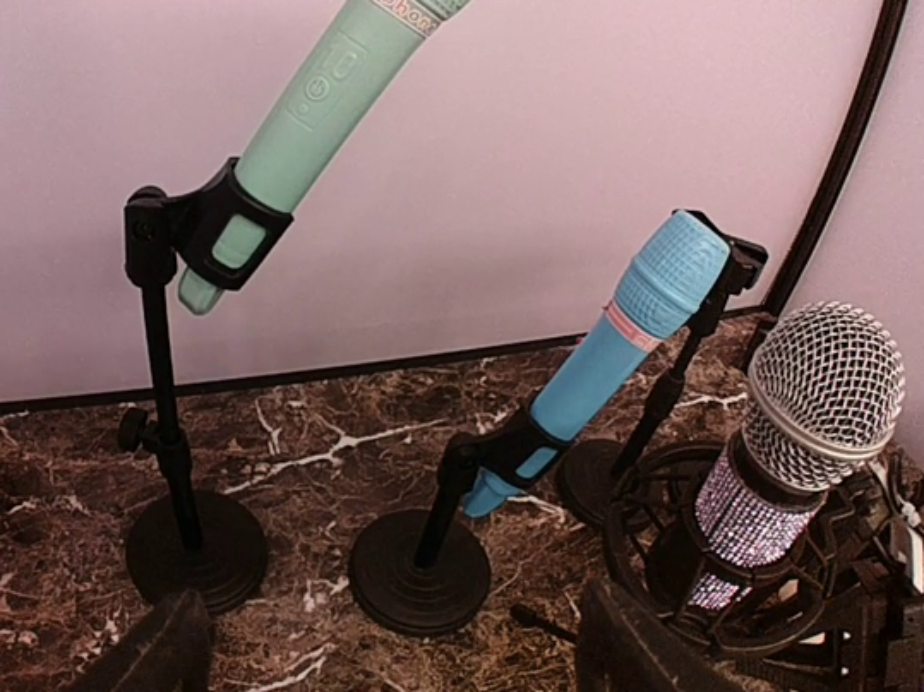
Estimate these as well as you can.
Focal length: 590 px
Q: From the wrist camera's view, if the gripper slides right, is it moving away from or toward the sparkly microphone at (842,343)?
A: Toward
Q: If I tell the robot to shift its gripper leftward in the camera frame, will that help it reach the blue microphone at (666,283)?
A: No
